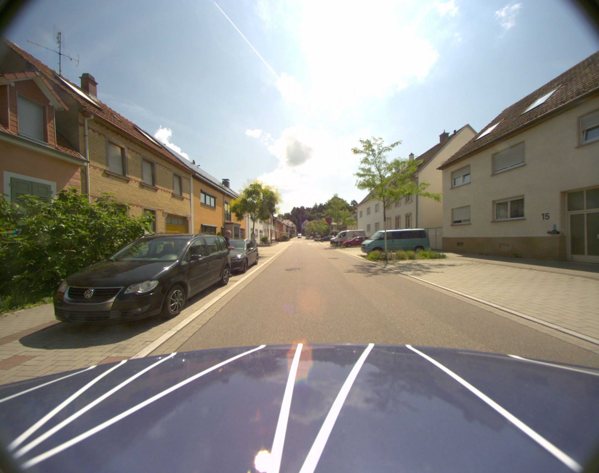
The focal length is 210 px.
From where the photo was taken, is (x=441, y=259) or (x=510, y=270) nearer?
(x=510, y=270)

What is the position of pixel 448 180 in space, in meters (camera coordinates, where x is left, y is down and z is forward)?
(-11.70, -4.62, 16.67)

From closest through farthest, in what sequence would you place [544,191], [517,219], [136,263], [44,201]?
1. [136,263]
2. [44,201]
3. [544,191]
4. [517,219]

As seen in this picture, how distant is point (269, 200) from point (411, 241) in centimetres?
1077

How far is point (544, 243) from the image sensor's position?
1015 centimetres

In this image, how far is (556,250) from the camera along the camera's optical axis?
9.66m

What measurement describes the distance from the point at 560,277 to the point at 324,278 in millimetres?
8132

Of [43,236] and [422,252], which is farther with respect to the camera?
[422,252]

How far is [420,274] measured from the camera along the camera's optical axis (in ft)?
28.8

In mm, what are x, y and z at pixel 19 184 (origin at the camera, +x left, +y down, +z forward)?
(9079, -1764, 6797)

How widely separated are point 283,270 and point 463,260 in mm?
10440

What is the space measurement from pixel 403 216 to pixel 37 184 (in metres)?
26.8

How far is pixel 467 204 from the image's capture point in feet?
48.7

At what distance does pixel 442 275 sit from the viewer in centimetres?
839

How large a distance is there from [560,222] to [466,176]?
6.83 meters

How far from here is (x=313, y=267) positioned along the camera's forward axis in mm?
11164

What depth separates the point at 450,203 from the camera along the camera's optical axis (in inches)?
651

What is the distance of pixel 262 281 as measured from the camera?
8.07 meters

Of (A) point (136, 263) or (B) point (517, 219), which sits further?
(B) point (517, 219)

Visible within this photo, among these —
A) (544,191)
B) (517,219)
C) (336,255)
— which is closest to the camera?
(544,191)

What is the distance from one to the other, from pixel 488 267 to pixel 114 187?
719 inches

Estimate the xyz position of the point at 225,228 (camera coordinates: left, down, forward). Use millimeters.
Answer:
(8471, -1106, 23723)

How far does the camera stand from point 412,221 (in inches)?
871
